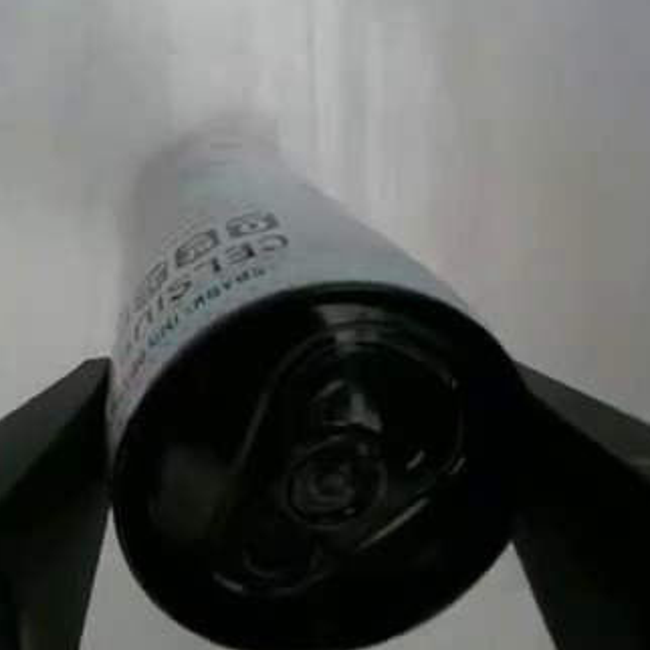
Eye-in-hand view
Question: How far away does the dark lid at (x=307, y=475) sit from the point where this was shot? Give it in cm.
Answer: 8.6

